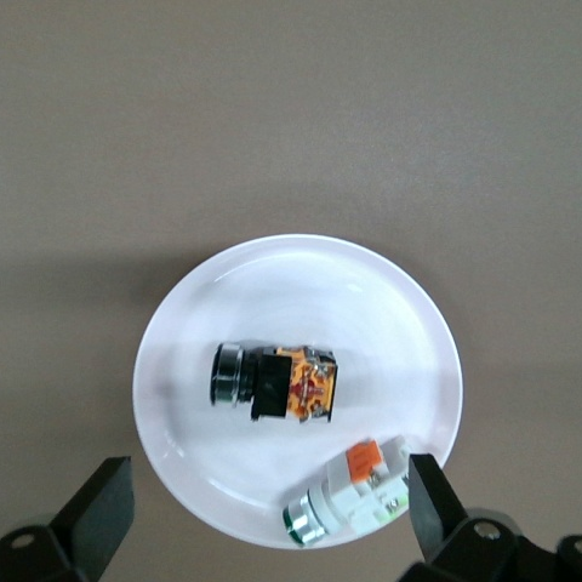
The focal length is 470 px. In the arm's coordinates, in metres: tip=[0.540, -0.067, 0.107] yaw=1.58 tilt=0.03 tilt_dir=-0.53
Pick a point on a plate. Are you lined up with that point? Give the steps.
Plate: at (286, 290)
Spot straight below the gripper: (281, 380)
Offset right in the image ≈ 0.002 m
Offset up in the image ≈ 0.046 m
Image right, in the arm's axes = (cos(yaw), sin(yaw)) = (cos(1.58), sin(1.58)) = (-0.009, 1.000)
Image up, in the arm's axes = (-sin(yaw), cos(yaw)) = (-1.000, -0.009)
Move = offset right × image right + offset up × image up = 0.002 × (-0.009, 1.000) + 0.046 × (-1.000, -0.009) = (-0.046, 0.002) m
New position = tip + move = (0.540, -0.067) + (-0.046, 0.002) = (0.494, -0.065) m
Distance to move = √((-0.046)² + 0.002²) = 0.046 m
Lined up (within 0.02 m)? 0.046 ≥ 0.02, so no
